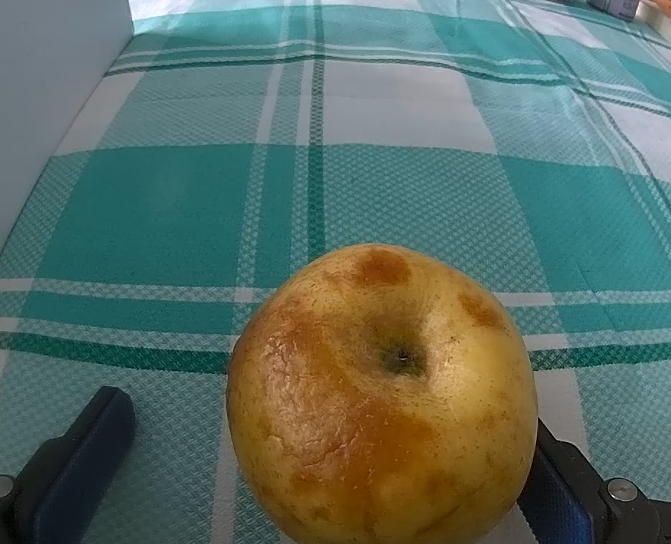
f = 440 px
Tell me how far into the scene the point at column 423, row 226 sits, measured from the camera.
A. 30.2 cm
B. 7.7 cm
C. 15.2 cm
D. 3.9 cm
C. 15.2 cm
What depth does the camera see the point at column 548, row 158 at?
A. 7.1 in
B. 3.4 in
A. 7.1 in
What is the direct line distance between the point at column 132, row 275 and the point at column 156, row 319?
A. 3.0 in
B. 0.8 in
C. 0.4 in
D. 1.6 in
B. 0.8 in
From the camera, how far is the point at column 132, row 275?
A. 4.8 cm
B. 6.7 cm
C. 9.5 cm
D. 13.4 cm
D. 13.4 cm
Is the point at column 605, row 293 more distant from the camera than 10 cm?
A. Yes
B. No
A. Yes
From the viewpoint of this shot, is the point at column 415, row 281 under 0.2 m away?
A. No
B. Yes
B. Yes
